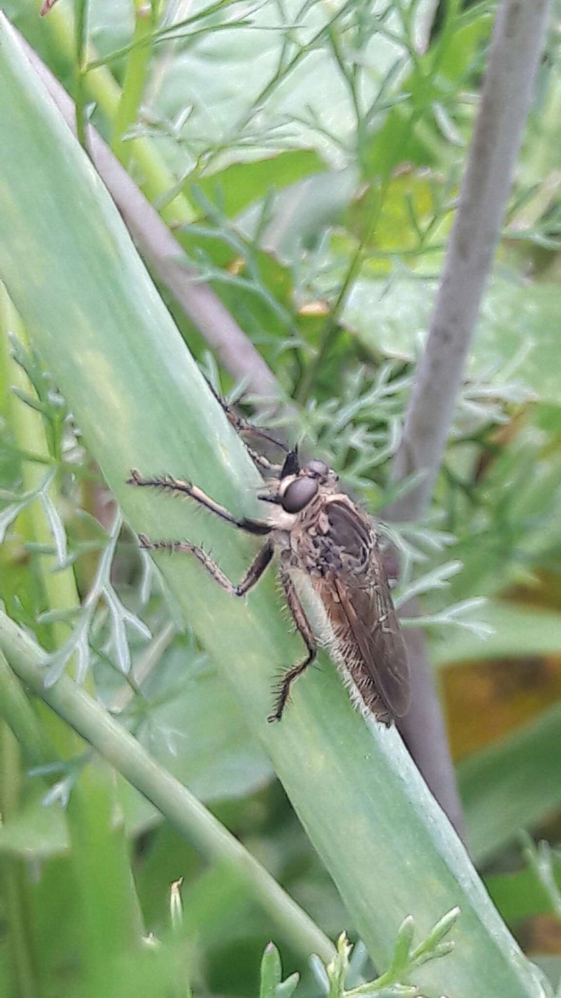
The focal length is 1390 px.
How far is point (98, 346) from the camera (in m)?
0.069
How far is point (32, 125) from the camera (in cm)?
6.7
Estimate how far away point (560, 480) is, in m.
0.117
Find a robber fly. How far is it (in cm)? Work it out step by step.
Pixel: (316, 573)
Edge pixels: (212, 390), (406, 711)
Size in the image = √((406 - 212)² + (711 - 390)²) = 375 px
Physical size ≈ 2.5 cm
Distance from the camera = focal length × physical size / size in the image = 1390 × 2.5 / 375 = 9.3 cm
